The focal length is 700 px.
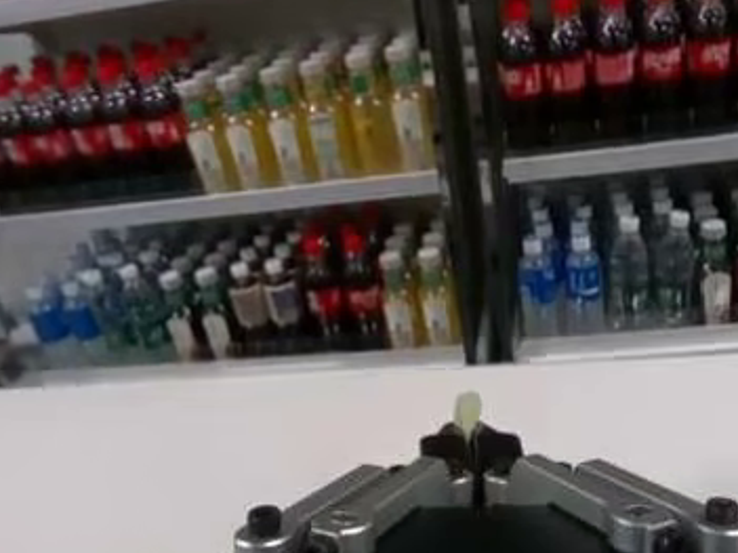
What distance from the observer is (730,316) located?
1111mm

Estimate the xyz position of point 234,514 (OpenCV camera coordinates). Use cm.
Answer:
(-7.1, 12.8, 38.3)

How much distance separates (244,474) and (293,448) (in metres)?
0.03

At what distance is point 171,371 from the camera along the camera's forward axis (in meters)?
1.39

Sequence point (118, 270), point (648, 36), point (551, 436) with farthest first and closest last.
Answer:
point (118, 270), point (648, 36), point (551, 436)

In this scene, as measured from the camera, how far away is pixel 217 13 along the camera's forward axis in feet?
4.73

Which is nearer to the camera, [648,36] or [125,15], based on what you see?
[648,36]

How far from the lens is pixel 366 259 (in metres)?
1.25

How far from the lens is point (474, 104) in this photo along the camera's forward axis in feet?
3.28

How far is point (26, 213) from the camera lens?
136.0 cm

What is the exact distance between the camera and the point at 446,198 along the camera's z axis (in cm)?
106.2

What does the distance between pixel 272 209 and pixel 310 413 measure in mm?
804

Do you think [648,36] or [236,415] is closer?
[236,415]

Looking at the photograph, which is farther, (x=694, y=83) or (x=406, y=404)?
(x=694, y=83)

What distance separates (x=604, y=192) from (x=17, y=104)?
3.465 feet

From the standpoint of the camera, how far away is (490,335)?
119.6cm

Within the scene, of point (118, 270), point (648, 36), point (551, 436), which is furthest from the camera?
point (118, 270)

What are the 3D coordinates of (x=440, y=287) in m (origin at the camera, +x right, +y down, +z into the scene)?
(0.130, 0.019, 1.236)

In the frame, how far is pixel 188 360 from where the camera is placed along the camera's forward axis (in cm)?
139.8

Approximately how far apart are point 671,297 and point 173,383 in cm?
89.2

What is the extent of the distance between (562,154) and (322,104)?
1.308ft

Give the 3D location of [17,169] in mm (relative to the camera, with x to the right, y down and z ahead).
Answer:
(-629, -193, 1346)

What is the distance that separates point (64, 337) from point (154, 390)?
102.4 centimetres
